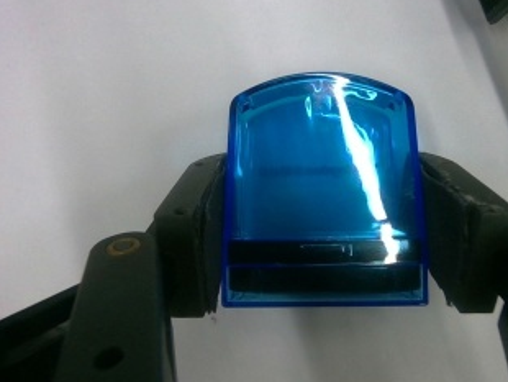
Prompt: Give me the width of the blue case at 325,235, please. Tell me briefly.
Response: Close to 1.8in.

